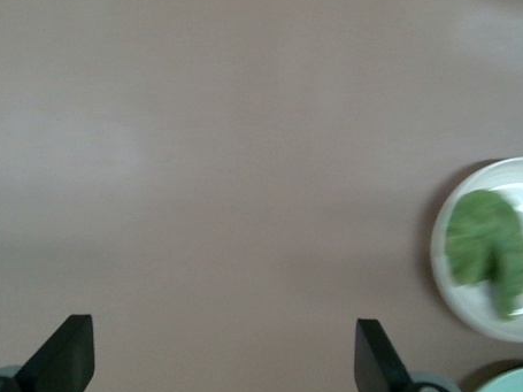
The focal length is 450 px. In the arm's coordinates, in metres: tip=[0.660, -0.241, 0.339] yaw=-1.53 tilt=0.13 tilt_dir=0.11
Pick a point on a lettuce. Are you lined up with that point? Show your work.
Lettuce: at (487, 248)
Spot straight below the gripper: (247, 238)
Offset right in the picture ≈ 0.259 m
Offset up in the picture ≈ -0.014 m
Picture right, in the arm's axes = (cos(yaw), sin(yaw)) = (cos(-1.53), sin(-1.53)) = (0.041, -0.999)
Picture up, in the arm's axes = (-sin(yaw), cos(yaw)) = (0.999, 0.041)
Move = offset right × picture right + offset up × picture up = 0.259 × (0.041, -0.999) + (-0.014) × (0.999, 0.041) = (-0.003, -0.259) m
Target = tip + move = (0.660, -0.241) + (-0.003, -0.259) = (0.657, -0.500) m
Length of the move = √((-0.003)² + (-0.259)²) = 0.259 m
Lined up (within 0.02 m)? 0.259 ≥ 0.02, so no
